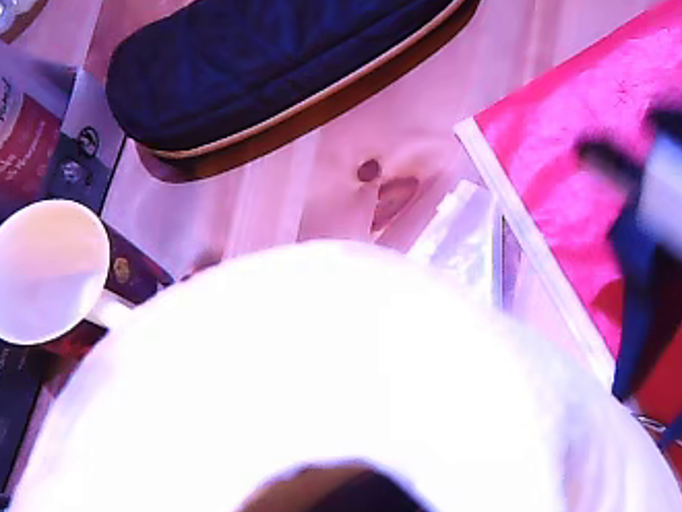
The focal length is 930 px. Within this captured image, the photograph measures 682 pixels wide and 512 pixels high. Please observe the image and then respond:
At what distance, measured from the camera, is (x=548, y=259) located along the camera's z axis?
1.643 feet

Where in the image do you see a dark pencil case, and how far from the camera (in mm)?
(290,34), 565 mm

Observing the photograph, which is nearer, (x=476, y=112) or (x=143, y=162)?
(x=476, y=112)

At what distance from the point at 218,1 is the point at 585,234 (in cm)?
26.2

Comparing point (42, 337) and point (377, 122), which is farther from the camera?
point (377, 122)

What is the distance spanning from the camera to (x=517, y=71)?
55.3 centimetres

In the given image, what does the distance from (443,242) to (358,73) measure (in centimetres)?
11.7

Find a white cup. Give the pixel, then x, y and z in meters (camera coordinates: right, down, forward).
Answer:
(46,269), at (-0.157, 0.009, 0.536)

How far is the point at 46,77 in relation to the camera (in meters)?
0.590

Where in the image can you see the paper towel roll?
(352, 382)

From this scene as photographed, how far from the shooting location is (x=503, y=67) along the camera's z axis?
0.557 metres

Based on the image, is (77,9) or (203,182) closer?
(203,182)

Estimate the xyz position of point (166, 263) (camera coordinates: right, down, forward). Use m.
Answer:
(-0.106, 0.005, 0.598)

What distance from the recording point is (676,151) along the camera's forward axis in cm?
26.3

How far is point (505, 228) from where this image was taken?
0.519 m

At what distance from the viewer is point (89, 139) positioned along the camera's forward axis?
0.610m

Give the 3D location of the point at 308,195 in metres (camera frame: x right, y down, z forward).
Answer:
(-0.019, -0.036, 0.577)

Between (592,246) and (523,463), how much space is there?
399mm

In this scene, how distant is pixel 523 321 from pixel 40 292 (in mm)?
260

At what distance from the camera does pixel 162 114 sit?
0.576 meters
